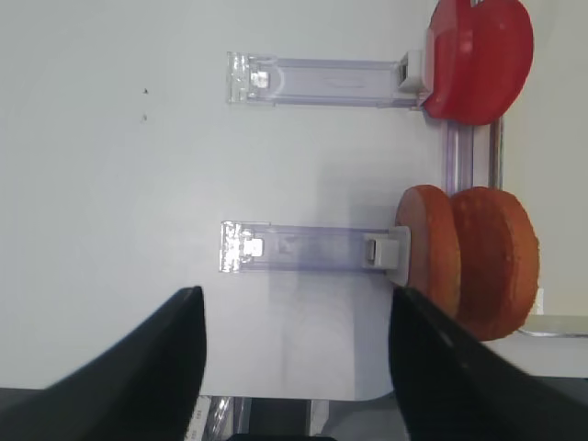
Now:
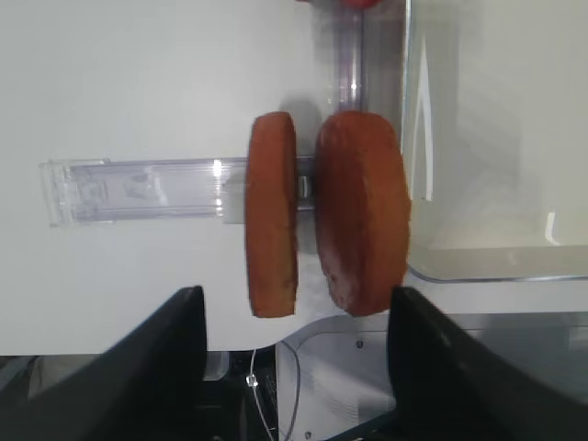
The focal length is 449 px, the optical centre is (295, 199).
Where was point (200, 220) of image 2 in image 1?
[333, 275]
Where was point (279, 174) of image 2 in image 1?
[447, 215]
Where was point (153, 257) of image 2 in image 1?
[291, 305]
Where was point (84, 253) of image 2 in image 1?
[235, 297]
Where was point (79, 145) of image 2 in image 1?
[250, 210]
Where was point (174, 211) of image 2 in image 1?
[313, 267]
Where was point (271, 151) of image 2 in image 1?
[438, 201]
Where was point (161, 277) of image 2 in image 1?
[294, 323]
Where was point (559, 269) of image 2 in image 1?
out of view
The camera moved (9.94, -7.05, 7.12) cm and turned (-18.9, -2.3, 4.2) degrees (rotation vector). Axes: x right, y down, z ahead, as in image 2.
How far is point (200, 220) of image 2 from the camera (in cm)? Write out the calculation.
Same point in image 1: (333, 275)
Lens distortion: small
With the camera's turn undone = (333, 275) rotated by (18.9, 2.3, -4.2) degrees = (351, 122)
Disparity in x = 351 − 200 = 151 px
Pixels from centre = 351 − 295 = 56 px
Depth = (focal length × move right − pixels from centre × move ahead) / disparity = (449 × 9.94 − 56 × 7.12) / 151 = (4463.06 − 398.72) / 151 = 4064.34 / 151 = 26.9 cm
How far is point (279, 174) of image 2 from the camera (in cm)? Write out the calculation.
Same point in image 1: (447, 215)
Lens distortion: small
With the camera's turn undone = (447, 215) rotated by (18.9, 2.3, -4.2) degrees = (471, 49)
Disparity in x = 471 − 279 = 192 px
Pixels from centre = 471 − 295 = 176 px
Depth = (focal length × move right − pixels from centre × move ahead) / disparity = (449 × 9.94 − 176 × 7.12) / 192 = (4463.06 − 1253.12) / 192 = 3209.94 / 192 = 16.7 cm
